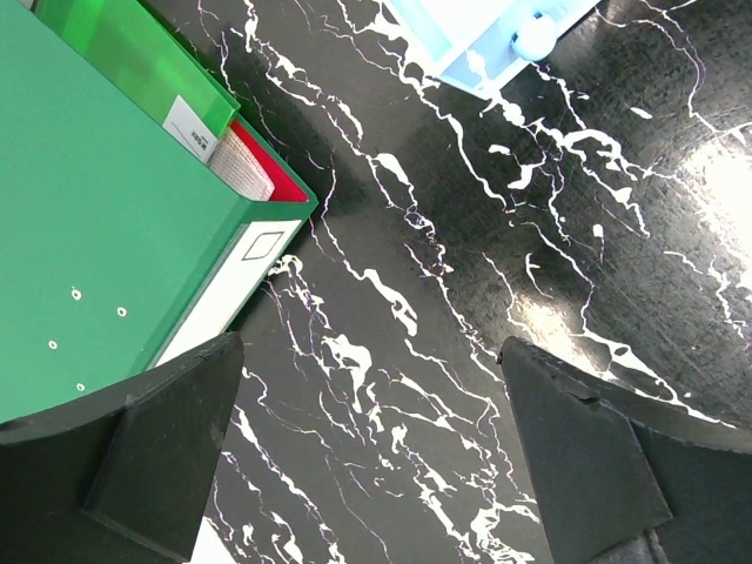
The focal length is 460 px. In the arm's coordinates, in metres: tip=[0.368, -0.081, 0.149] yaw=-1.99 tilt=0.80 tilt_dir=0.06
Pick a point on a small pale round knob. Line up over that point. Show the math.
Small pale round knob: pixel (534, 41)
Going straight down, the gripper lands at: (473, 283)
Error right in the image ≈ 0.034 m
Error up in the image ≈ 0.116 m
Image right, in the arm's axes = (cos(yaw), sin(yaw)) = (cos(-1.99), sin(-1.99)) = (-0.407, -0.913)
Image up, in the arm's axes = (-sin(yaw), cos(yaw)) = (0.913, -0.407)
Move = error right × image right + error up × image up = 0.034 × (-0.407, -0.913) + 0.116 × (0.913, -0.407) = (0.092, -0.078) m
Target = tip + move = (0.368, -0.081) + (0.092, -0.078) = (0.460, -0.159) m
Length of the move = √(0.092² + (-0.078)²) = 0.121 m
Lined up before moving (within 0.02 m)? 0.121 ≥ 0.02, so no
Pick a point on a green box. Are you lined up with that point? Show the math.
Green box: pixel (132, 263)
Going straight down, the gripper lands at: (473, 283)
Error right in the image ≈ -0.183 m
Error up in the image ≈ 0.010 m
Image right, in the arm's axes = (cos(yaw), sin(yaw)) = (cos(-1.99), sin(-1.99)) = (-0.407, -0.913)
Image up, in the arm's axes = (-sin(yaw), cos(yaw)) = (0.913, -0.407)
Move = error right × image right + error up × image up = -0.183 × (-0.407, -0.913) + 0.010 × (0.913, -0.407) = (0.084, 0.163) m
Target = tip + move = (0.368, -0.081) + (0.084, 0.163) = (0.452, 0.082) m
Length of the move = √(0.084² + 0.163²) = 0.183 m
Lined up (within 0.02 m)? 0.183 ≥ 0.02, so no
